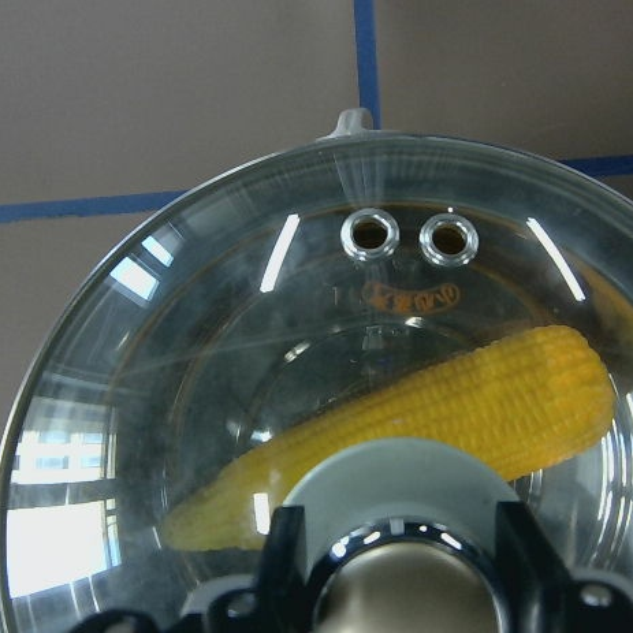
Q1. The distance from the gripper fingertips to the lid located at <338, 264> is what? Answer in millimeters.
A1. roughly 120 millimeters

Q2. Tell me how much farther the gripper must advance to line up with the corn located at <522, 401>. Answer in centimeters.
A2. The corn located at <522, 401>: 6.4 centimeters.

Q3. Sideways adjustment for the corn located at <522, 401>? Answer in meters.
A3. 0.048 meters to the right, approximately.

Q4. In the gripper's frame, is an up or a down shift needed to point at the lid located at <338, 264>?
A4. It's up in the gripper's frame.

